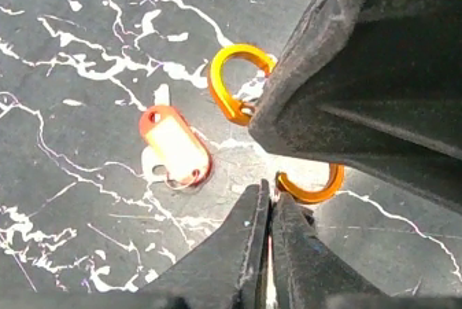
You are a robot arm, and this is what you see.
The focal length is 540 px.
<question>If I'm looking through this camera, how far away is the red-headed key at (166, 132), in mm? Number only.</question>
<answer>280</answer>
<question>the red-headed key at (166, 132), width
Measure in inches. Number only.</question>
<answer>0.8</answer>
